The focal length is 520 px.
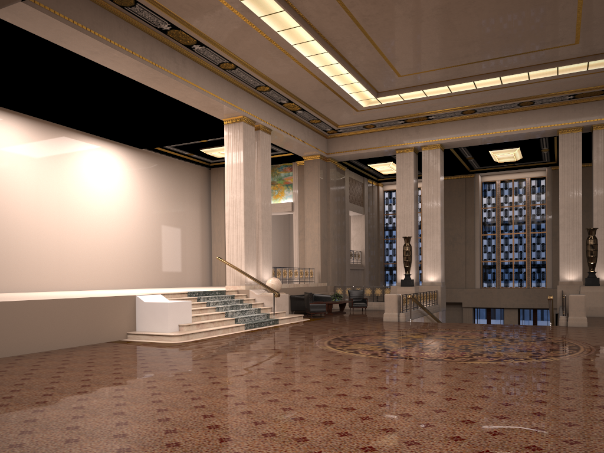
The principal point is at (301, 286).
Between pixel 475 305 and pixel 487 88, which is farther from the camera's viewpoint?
pixel 475 305

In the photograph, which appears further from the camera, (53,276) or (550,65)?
(53,276)

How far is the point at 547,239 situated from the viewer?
24.3m

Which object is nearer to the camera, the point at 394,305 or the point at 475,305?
the point at 394,305

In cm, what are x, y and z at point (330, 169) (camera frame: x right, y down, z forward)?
(120, -491, 2188)

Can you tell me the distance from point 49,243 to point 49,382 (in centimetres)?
1110

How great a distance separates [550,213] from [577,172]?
6870 millimetres

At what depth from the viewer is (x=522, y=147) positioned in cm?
2106

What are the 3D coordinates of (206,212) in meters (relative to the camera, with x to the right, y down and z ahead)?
(-4.37, -3.35, 23.71)

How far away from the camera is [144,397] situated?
581 centimetres

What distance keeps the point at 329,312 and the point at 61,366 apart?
11323 mm

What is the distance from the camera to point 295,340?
1103 centimetres

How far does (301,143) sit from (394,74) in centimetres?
487

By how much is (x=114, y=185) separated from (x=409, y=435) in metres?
17.2

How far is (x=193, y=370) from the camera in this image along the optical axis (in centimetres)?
746

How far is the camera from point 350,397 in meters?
5.70

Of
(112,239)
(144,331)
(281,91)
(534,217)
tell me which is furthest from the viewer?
(534,217)

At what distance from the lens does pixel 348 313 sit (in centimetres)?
1896

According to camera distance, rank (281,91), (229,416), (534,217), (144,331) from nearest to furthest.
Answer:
(229,416)
(144,331)
(281,91)
(534,217)

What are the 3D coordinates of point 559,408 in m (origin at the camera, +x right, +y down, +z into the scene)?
(2.54, 1.21, 5.12)

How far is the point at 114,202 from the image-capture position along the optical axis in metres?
18.8

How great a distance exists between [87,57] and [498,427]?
11661mm

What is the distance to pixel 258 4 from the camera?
1137 centimetres
